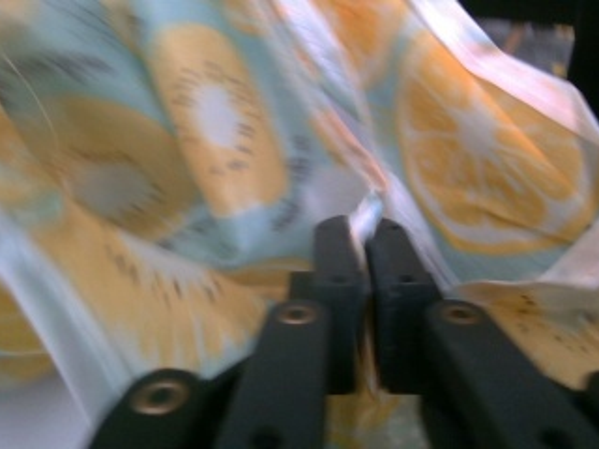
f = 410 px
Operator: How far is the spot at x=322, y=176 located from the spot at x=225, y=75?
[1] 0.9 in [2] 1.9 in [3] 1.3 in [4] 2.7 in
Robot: 2
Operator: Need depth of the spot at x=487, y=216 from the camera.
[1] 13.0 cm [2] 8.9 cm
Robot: 1
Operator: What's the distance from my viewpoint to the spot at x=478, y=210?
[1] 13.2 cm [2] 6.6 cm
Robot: 1
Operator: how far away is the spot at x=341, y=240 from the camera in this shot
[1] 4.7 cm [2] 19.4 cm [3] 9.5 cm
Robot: 3
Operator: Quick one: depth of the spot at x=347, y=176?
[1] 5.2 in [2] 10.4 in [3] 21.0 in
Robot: 1
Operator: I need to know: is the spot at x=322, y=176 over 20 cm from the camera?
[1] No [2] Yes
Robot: 1
